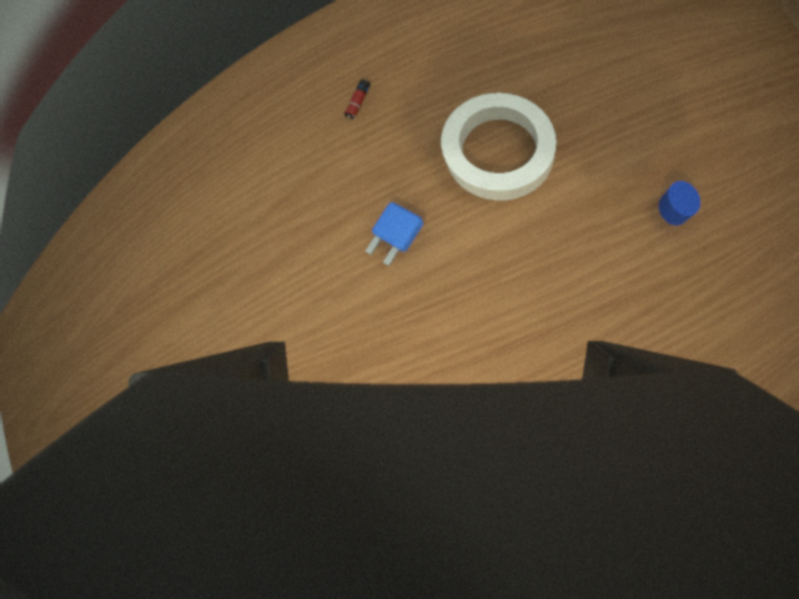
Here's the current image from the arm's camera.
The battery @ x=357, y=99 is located three hundred seventy-seven millimetres from the end effector's fingertips.
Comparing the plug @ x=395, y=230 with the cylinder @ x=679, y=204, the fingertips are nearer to the plug.
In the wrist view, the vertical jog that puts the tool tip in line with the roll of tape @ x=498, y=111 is one hundred fifty-six millimetres up.
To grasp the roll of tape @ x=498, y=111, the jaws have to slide right.
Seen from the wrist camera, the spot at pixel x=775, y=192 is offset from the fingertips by three hundred eighty-eight millimetres right.
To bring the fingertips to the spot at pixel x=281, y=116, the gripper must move one hundred seventy-five millimetres left, one hundred seventy-nine millimetres up and three hundred sixty-four millimetres forward.
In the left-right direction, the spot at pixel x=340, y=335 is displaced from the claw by seventy-nine millimetres left.
